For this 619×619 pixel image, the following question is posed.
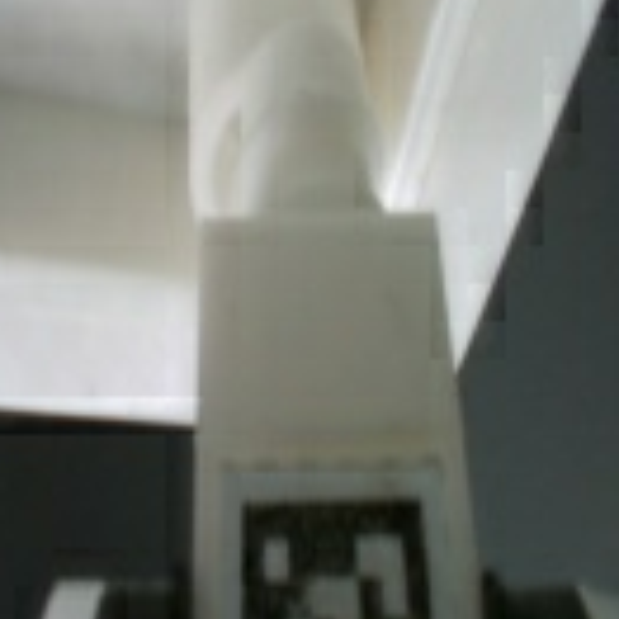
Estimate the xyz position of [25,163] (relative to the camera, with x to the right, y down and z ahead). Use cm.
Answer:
(-5.4, -1.6, 14.0)

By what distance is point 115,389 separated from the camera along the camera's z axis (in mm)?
150

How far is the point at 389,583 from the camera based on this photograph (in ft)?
0.25

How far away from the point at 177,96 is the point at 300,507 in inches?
3.40

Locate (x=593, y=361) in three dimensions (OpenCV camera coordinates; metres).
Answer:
(0.081, 0.008, 0.218)

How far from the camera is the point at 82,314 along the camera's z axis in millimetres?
140

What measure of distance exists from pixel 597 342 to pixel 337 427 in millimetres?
156

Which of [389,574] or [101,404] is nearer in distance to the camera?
[389,574]

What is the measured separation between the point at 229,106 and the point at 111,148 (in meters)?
0.04

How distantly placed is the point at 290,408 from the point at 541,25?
0.219 feet

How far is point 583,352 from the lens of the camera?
0.706ft

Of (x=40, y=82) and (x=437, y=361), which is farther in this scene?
(x=40, y=82)

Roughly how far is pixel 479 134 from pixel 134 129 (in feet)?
0.22

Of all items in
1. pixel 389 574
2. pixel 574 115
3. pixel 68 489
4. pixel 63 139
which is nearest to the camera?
pixel 389 574

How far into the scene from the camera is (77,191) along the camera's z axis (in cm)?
14.1

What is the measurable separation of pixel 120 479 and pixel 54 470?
19 mm

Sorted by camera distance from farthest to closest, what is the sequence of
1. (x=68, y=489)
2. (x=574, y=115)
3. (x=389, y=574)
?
(x=68, y=489), (x=574, y=115), (x=389, y=574)

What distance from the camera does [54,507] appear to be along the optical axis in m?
0.22

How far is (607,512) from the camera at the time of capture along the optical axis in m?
0.26

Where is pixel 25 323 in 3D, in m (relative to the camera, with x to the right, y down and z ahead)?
(-0.053, 0.001, 0.139)

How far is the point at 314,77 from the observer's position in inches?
3.71

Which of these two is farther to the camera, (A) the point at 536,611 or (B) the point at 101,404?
(B) the point at 101,404

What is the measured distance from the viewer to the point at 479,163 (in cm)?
13.5
